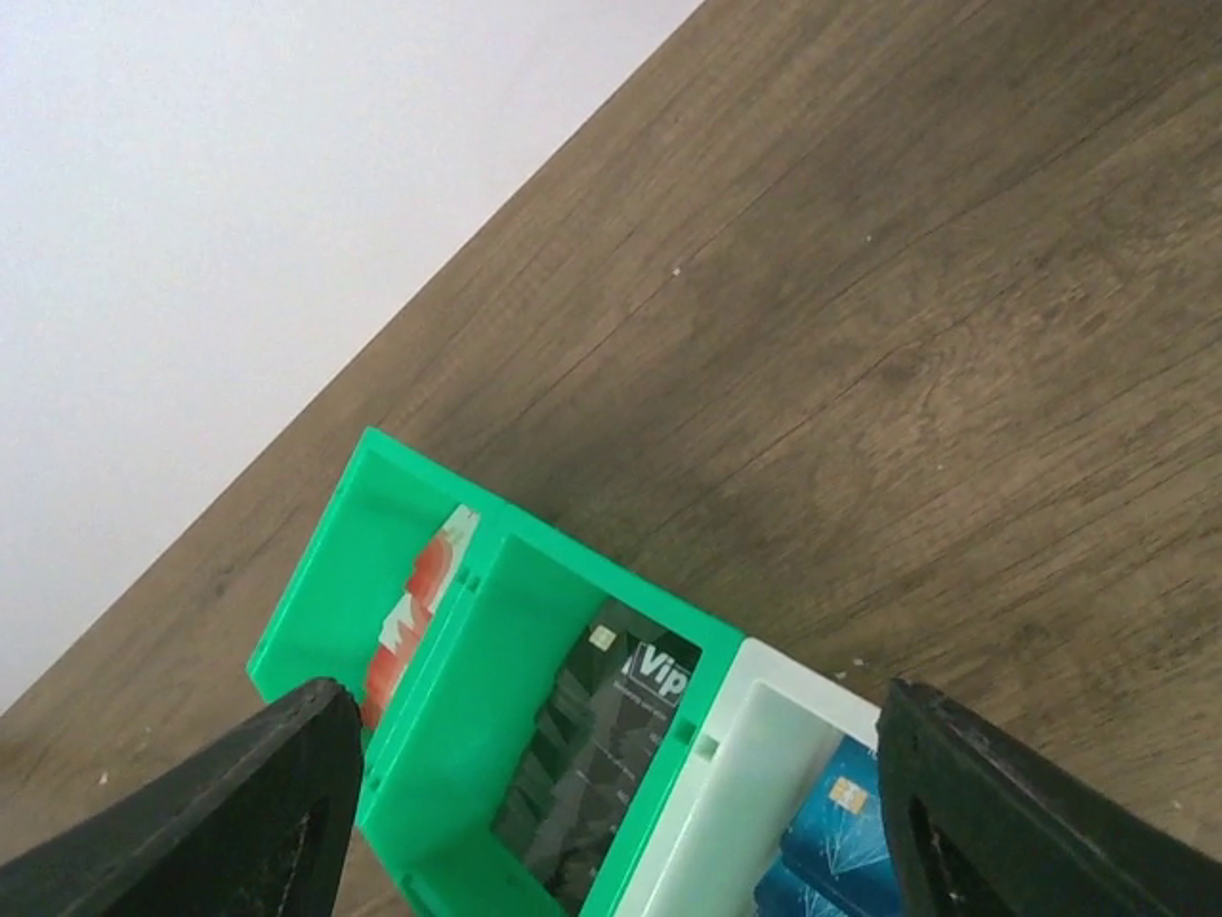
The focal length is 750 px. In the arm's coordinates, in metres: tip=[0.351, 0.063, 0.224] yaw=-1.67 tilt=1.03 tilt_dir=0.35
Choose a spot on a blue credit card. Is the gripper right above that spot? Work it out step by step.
Blue credit card: pixel (833, 845)
Where the gripper would land: (985, 780)
Gap right in the image ~ -0.045 m
Gap up in the image ~ -0.020 m
Image right, in the arm's axes = (cos(yaw), sin(yaw)) = (cos(-1.67), sin(-1.67)) = (-0.099, -0.995)
Image up, in the arm's axes = (-sin(yaw), cos(yaw)) = (0.995, -0.099)
Move = gap right * image right + gap up * image up = -0.045 * (-0.099, -0.995) + (-0.020) * (0.995, -0.099) = (-0.015, 0.047) m
Goal = tip + move = (0.351, 0.063) + (-0.015, 0.047) = (0.336, 0.110) m
Distance to move = sqrt((-0.015)**2 + 0.047**2) = 0.049 m
Lined up (within 0.02 m)? 0.049 >= 0.02, so no
